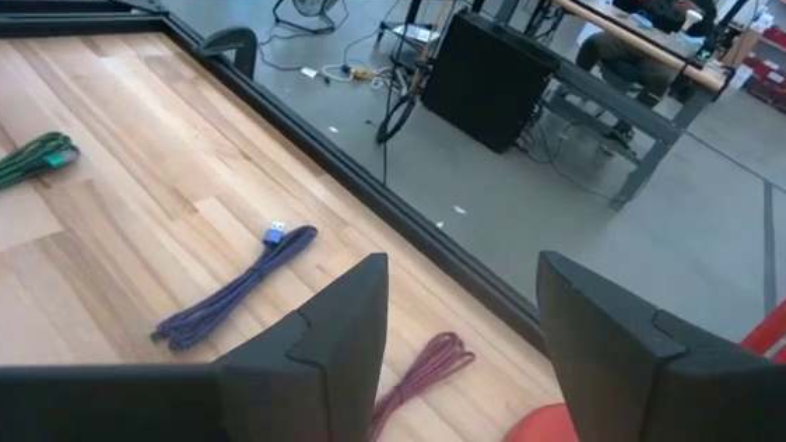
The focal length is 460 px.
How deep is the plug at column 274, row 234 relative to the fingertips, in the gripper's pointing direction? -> 11.5 inches.
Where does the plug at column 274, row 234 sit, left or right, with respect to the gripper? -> Left.
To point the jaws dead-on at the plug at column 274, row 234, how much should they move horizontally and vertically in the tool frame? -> Left by 6.0 inches, down by 5.2 inches.
